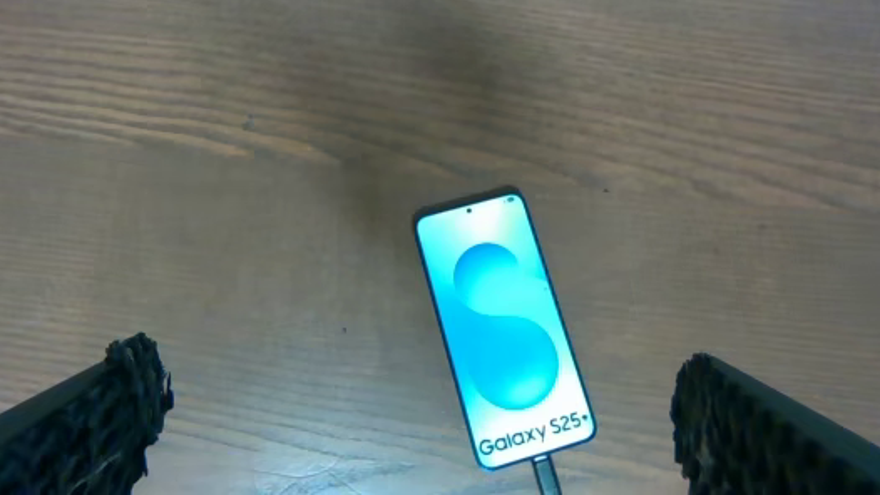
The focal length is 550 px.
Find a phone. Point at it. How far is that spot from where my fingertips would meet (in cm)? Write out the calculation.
Where the fingertips would meet: pixel (414, 387), depth ≈ 9.5 cm
Phone: pixel (527, 412), depth ≈ 32.2 cm
Forward = object depth - fingertip depth = 32.2 - 9.5 = 22.7 cm
Right of the fingertips ≈ 6.5 cm
Down from the fingertips ≈ 9.6 cm
Total distance = √(forward² + right² + down²) = √(22.7² + 6.5² + 9.6²) = 25.5 cm
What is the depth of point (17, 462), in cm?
6.6
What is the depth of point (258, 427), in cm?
32.1
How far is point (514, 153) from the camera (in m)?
0.372
